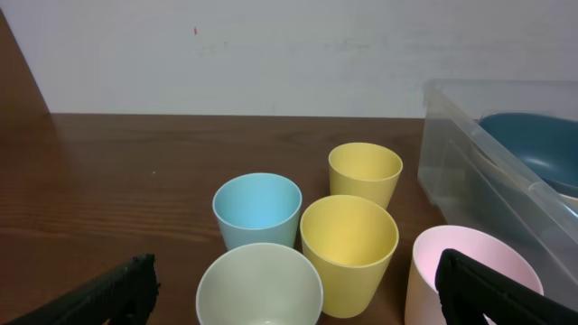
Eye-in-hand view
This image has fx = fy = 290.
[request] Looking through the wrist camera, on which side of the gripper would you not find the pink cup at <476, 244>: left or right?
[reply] Left.
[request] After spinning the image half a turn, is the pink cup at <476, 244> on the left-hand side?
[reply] Yes.
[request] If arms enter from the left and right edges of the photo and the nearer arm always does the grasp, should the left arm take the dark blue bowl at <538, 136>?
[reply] No.
